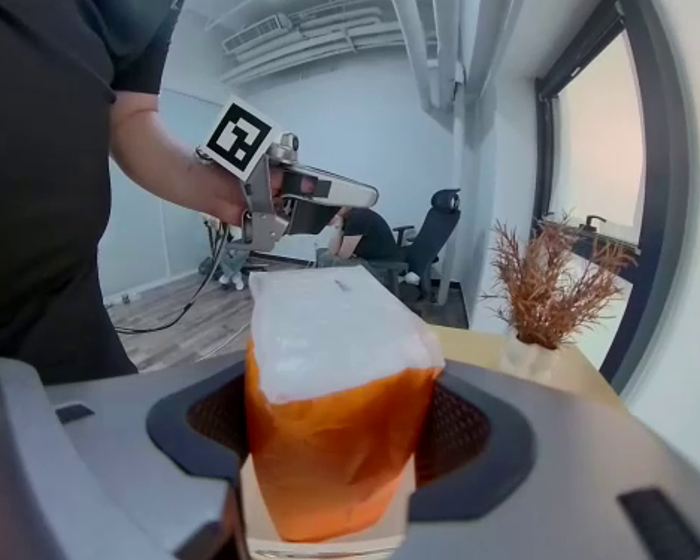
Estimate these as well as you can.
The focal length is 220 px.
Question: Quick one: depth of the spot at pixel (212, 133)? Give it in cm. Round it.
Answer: about 18 cm

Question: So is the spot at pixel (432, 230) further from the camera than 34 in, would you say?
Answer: yes

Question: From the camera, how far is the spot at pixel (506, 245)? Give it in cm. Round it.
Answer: about 32 cm

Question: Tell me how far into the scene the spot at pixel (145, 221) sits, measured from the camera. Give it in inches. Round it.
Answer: about 77 in

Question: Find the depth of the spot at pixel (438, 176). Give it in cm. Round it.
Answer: about 219 cm

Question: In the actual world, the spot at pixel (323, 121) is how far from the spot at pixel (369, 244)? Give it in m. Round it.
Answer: about 1.95 m

